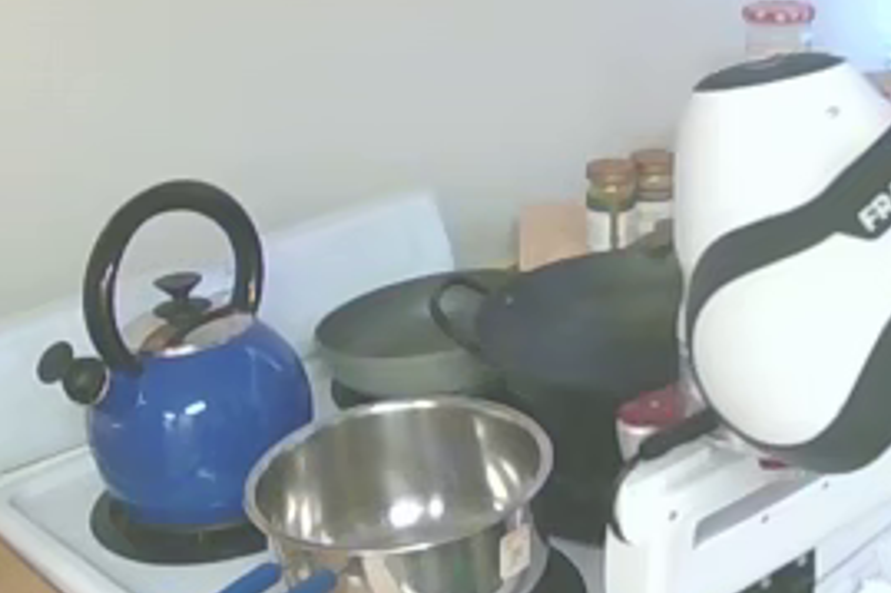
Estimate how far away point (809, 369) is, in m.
0.46
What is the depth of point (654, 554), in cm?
59.5
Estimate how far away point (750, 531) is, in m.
0.63
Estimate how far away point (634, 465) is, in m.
0.59
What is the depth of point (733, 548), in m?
0.63
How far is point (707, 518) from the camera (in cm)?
61.3
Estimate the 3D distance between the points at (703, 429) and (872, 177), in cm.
20.8
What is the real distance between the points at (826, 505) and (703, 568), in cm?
8.8
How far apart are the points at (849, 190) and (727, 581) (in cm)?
25.7
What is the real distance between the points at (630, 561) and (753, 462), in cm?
7.6
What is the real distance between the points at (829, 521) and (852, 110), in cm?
23.0
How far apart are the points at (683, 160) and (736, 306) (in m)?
0.13
